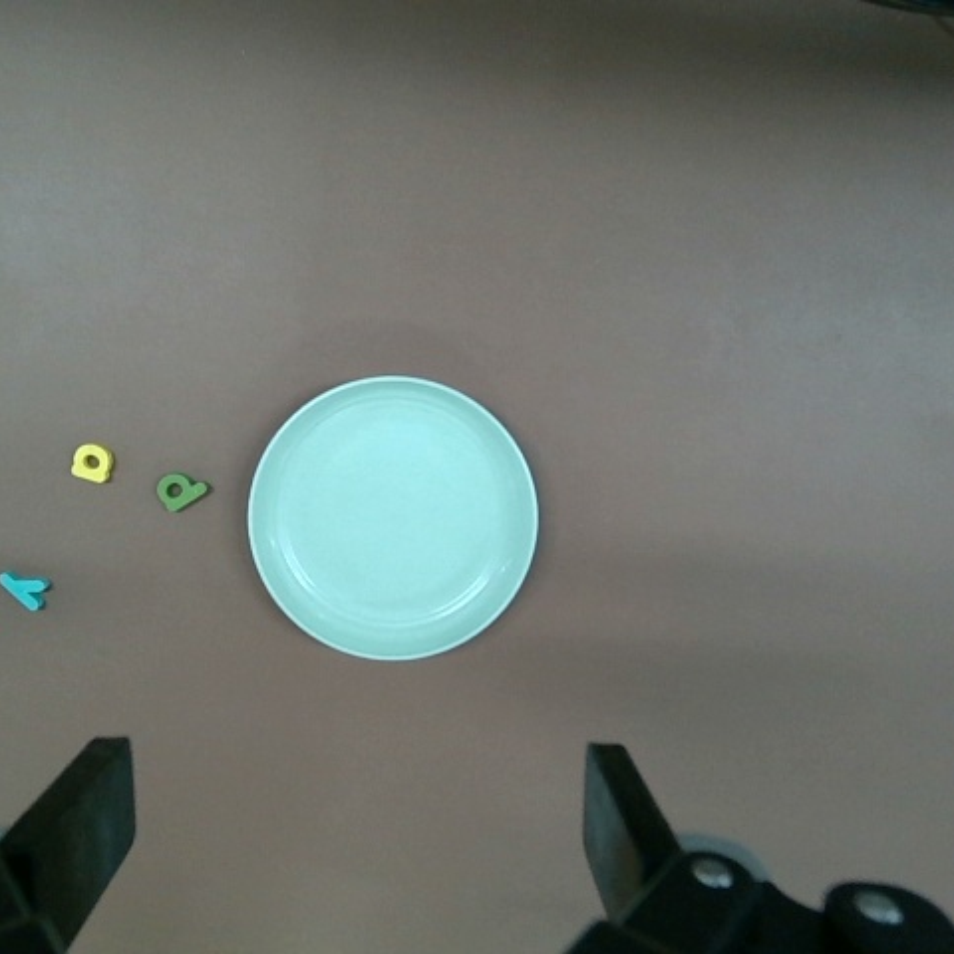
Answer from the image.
Figure out the distance from the fingertips to the plate at pixel (392, 501). Use mm. A rough figure will do. Answer: 389
